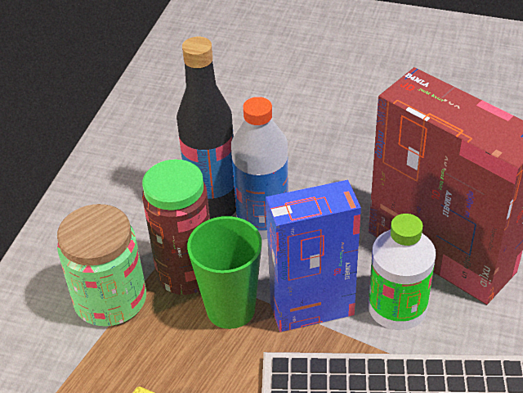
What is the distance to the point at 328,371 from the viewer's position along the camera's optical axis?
91.4 cm

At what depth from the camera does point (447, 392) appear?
892 mm

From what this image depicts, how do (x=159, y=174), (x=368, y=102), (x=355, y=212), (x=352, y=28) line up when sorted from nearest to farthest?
(x=355, y=212)
(x=159, y=174)
(x=368, y=102)
(x=352, y=28)

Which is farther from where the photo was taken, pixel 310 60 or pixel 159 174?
pixel 310 60

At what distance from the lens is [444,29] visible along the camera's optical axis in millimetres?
1322

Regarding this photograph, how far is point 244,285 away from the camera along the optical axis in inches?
36.02

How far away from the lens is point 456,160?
887mm

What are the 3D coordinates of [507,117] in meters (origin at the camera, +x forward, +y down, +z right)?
(0.883, -0.075, 0.235)

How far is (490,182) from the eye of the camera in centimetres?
87.1

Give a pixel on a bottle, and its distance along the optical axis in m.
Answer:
(258, 162), 0.970 m

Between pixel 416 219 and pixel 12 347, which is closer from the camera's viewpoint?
pixel 416 219

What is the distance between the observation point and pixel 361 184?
111.2cm

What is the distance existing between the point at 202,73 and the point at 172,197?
136 mm

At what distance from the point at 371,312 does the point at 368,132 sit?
0.288 m

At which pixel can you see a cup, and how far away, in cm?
(226,253), 96.7 cm

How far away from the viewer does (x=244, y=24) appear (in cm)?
134.9

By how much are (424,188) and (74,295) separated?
0.375m

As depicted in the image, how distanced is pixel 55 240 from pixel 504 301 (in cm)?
50.7

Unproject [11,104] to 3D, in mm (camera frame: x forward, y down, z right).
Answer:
(2659, -264, -720)
